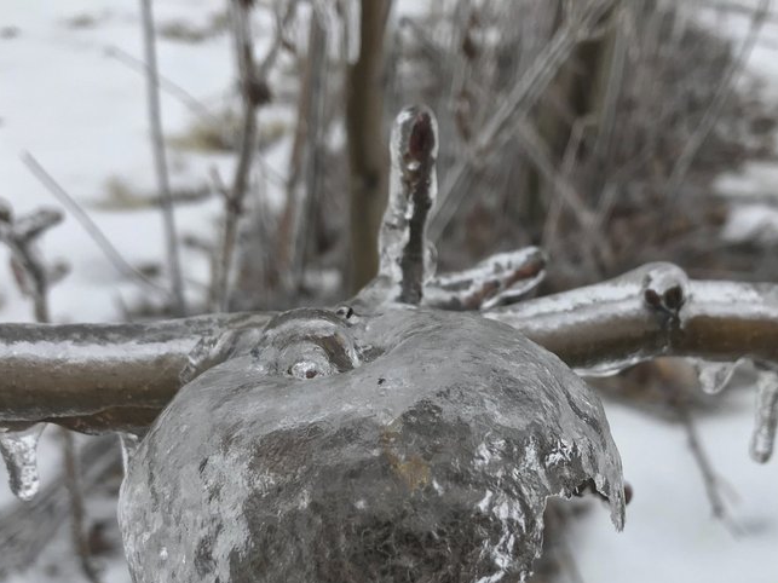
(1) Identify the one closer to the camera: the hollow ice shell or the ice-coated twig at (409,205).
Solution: The hollow ice shell.
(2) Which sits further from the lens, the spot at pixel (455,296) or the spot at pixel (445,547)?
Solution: The spot at pixel (455,296).
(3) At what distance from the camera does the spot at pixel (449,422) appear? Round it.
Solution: About 15 centimetres.
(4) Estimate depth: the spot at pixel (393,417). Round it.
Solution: About 15 centimetres.
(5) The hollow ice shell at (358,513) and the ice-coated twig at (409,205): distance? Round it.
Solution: About 8 centimetres.
